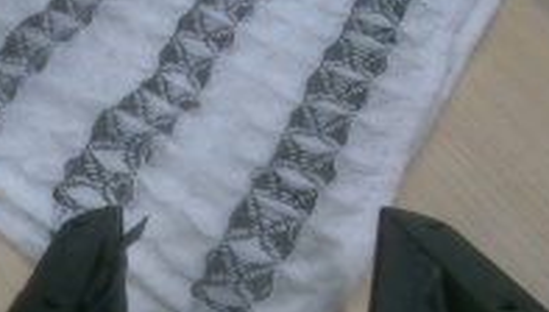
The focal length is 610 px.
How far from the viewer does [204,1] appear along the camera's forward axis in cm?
15.8

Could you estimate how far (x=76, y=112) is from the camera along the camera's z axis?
13.8cm

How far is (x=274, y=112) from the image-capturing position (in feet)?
0.471

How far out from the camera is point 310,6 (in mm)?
160

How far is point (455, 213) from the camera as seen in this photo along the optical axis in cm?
13.5

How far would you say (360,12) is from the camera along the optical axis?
159mm

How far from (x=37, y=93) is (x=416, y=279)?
0.322 ft

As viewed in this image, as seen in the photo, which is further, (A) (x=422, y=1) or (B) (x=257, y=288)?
(A) (x=422, y=1)

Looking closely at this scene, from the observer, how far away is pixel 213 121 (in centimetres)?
14.1

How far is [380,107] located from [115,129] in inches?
2.41

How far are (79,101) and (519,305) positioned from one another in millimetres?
104

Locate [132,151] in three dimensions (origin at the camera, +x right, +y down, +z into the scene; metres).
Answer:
(-0.032, -0.001, 0.134)

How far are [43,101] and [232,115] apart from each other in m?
0.045

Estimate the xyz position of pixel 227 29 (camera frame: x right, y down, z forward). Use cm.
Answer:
(-1.2, -3.1, 15.4)

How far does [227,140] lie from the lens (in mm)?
138

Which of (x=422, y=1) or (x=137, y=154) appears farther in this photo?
(x=422, y=1)

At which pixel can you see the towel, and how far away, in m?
[232, 57], 0.150 m
